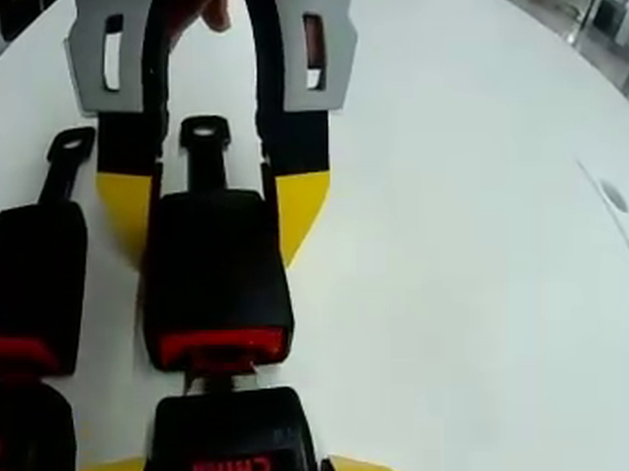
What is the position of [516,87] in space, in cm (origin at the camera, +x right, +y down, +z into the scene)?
(23.2, -17.0, 37.1)

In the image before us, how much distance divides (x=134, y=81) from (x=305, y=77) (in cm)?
5.5

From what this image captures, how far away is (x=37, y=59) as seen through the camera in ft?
0.877

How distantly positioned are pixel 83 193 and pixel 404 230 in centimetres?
16.8

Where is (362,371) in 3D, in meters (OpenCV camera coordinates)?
(0.021, 0.053, 0.149)

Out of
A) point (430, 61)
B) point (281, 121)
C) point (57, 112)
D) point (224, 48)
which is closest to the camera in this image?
point (281, 121)

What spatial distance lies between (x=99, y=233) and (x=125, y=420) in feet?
0.291

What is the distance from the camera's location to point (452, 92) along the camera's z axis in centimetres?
31.7

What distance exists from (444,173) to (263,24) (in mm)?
166

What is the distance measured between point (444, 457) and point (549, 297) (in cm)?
12.8

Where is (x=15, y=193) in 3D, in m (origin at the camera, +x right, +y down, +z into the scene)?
(-0.161, -0.031, 0.169)

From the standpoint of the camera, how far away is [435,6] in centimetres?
50.9

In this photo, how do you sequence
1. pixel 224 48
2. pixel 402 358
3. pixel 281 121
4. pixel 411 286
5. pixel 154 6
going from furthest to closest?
pixel 224 48
pixel 411 286
pixel 402 358
pixel 281 121
pixel 154 6

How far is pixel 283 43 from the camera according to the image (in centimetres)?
11.5

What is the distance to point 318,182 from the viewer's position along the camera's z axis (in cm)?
14.4

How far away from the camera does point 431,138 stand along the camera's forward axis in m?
0.266

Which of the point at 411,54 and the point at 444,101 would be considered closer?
the point at 444,101

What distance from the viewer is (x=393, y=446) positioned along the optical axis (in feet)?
0.431

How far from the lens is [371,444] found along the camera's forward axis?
0.426 feet

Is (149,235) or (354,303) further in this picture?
(354,303)

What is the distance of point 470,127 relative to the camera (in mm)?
287

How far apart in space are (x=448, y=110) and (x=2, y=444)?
1.115 ft

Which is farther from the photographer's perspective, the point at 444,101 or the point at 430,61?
the point at 430,61
